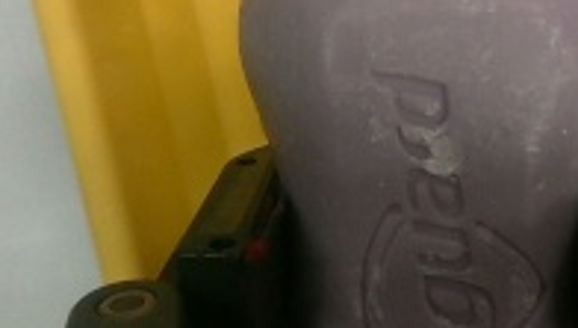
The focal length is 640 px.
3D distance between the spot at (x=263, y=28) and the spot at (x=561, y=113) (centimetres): 3.4
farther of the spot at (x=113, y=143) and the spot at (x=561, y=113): spot at (x=113, y=143)
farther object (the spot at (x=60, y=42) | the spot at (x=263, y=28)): spot at (x=60, y=42)
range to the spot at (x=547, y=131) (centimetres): 6.5
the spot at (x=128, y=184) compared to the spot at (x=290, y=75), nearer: spot at (x=290, y=75)
